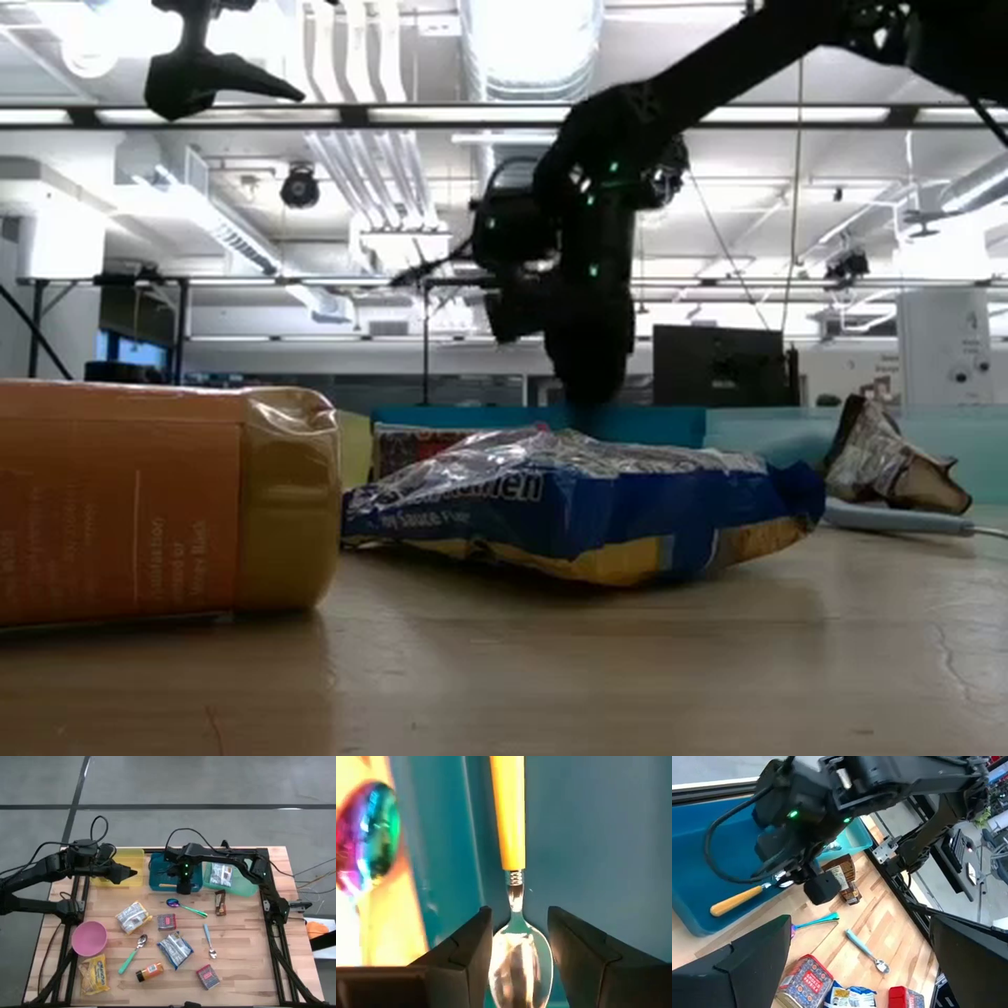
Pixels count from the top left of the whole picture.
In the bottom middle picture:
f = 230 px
Gripper-to-orange-handled spoon at 508,813 alignment offset, please. Use millimeters. No need to be exact.
8 millimetres to the left, 47 millimetres up
The orange-handled spoon at 508,813: how far in front of the fingers, along the direction the hand points in millimeters? No need to be exact.
27 millimetres
